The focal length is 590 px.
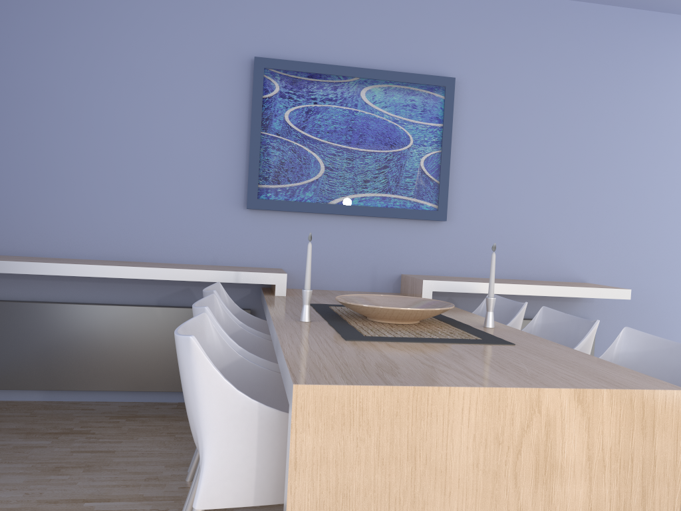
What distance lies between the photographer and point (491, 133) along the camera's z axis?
3.83 metres

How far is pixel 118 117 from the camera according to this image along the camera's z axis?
11.3 feet

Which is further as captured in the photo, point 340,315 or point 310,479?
point 340,315

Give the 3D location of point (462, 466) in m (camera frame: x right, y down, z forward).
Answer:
(0.29, 0.50, 1.40)

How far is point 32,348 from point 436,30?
309 cm

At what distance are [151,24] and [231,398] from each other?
276 cm

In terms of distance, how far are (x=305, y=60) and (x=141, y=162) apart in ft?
3.82

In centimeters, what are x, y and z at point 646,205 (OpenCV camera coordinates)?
(210, -34, 403)

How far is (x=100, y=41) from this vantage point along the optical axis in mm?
3423

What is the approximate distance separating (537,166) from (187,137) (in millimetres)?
2246

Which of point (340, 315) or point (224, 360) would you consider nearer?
point (224, 360)

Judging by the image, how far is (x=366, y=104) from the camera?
3.62 meters

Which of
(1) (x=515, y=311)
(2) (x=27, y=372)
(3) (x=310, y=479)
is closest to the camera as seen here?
(3) (x=310, y=479)

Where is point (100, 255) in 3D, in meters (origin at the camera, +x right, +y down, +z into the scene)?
(-1.41, 0.00, 3.47)

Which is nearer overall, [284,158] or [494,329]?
[494,329]

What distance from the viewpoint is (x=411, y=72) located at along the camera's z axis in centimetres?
373

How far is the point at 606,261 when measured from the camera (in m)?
4.00

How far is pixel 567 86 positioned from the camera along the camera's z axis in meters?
3.91

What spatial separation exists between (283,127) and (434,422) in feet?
8.27

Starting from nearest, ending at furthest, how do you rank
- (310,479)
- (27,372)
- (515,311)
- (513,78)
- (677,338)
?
(310,479) → (515,311) → (27,372) → (513,78) → (677,338)

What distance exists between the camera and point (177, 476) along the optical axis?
251 cm

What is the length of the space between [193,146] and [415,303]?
174cm

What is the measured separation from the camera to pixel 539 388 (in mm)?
1422
